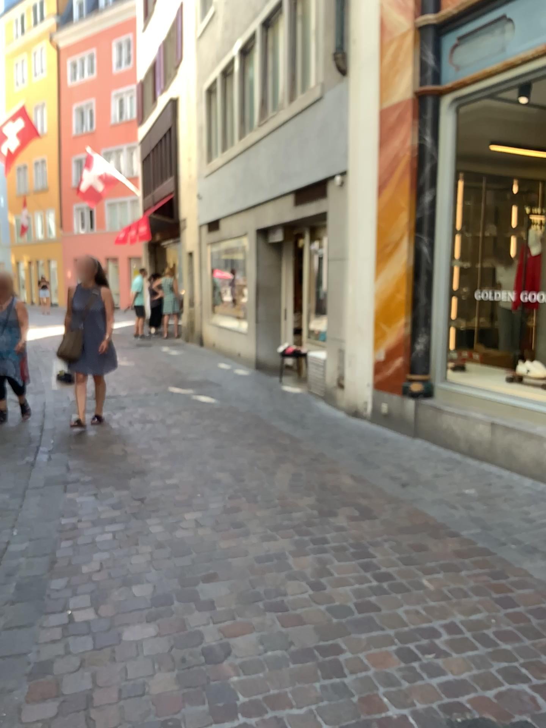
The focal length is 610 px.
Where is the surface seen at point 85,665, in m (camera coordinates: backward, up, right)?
(-2.22, -1.11, -0.69)

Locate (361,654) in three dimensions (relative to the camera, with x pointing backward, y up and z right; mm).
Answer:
(-2268, -1085, 323)

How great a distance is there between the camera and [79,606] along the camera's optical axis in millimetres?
2635

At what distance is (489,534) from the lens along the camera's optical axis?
11.2 ft

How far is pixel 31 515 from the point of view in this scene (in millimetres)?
3693

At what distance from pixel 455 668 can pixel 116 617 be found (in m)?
1.35

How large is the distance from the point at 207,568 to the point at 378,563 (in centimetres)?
84

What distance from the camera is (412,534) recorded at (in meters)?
3.39

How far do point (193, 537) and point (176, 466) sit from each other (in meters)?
1.33

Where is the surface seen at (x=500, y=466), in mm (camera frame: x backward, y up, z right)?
(-4656, -797, 1725)

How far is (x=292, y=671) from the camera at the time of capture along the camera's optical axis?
7.11ft

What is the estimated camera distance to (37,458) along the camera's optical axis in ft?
16.0

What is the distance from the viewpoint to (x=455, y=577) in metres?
2.90

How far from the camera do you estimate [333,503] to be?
386 cm

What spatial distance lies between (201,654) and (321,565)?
87 centimetres

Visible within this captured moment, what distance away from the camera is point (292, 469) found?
457 centimetres

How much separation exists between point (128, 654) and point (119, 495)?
177 centimetres
